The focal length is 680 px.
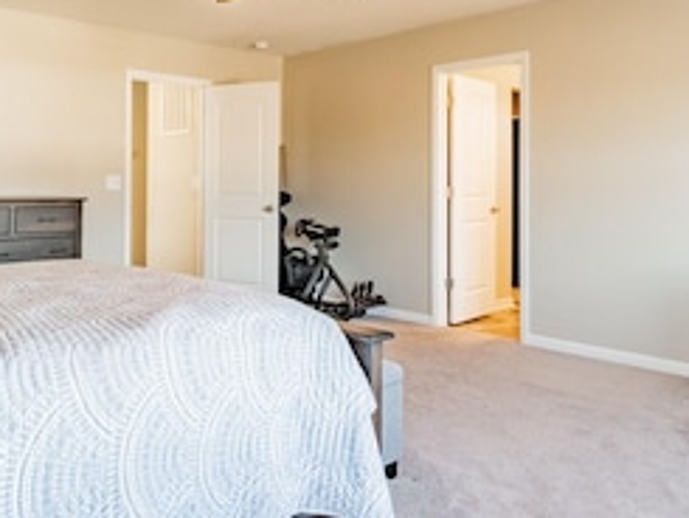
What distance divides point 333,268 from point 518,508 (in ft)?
12.5

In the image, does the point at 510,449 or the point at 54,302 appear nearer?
the point at 54,302

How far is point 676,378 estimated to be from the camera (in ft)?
13.9

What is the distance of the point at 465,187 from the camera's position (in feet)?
18.7

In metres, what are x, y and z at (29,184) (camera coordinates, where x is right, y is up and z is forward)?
(-2.32, 0.57, 4.81)

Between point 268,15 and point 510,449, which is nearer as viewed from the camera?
point 510,449

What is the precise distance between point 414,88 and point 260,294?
12.2ft

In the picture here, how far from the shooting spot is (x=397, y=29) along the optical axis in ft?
17.6

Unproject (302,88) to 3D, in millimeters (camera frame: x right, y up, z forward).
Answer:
(-428, 1650, 6315)

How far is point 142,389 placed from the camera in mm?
1602

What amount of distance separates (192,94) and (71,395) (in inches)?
212

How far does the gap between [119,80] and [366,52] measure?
2.09 m

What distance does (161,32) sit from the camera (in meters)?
5.31

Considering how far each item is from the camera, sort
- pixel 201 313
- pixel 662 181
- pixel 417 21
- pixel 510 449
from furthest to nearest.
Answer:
pixel 417 21 > pixel 662 181 > pixel 510 449 > pixel 201 313

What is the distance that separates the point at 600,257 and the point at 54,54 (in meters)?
4.10

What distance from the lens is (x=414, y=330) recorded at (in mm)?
5438

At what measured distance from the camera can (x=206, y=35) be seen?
5424 mm

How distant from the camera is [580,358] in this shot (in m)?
4.67

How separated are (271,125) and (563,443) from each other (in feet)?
11.1

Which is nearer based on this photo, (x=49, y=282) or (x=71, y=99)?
(x=49, y=282)

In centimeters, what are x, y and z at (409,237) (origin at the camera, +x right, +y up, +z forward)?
(50, 22, 570)

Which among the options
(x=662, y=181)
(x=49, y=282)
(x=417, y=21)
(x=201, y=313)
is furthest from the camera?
(x=417, y=21)

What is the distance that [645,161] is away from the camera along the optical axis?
4301 millimetres
